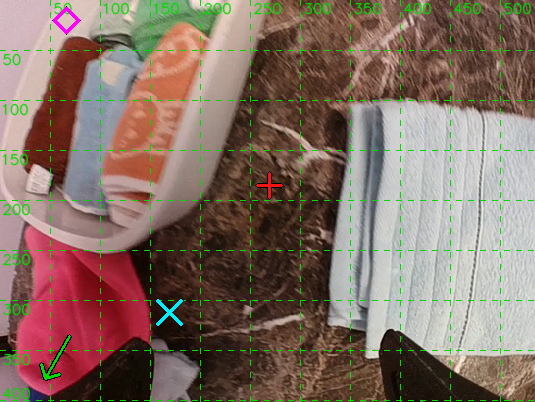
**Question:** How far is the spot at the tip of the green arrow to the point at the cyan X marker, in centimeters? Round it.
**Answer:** 12 centimetres

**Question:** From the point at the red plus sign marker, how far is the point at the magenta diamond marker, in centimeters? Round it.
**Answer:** 33 centimetres

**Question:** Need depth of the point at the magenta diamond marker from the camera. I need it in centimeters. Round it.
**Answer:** 25 centimetres

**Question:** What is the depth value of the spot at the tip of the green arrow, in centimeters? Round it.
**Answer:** 15 centimetres

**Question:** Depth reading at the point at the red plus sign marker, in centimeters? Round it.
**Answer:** 21 centimetres

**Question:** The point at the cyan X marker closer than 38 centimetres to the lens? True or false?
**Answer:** true

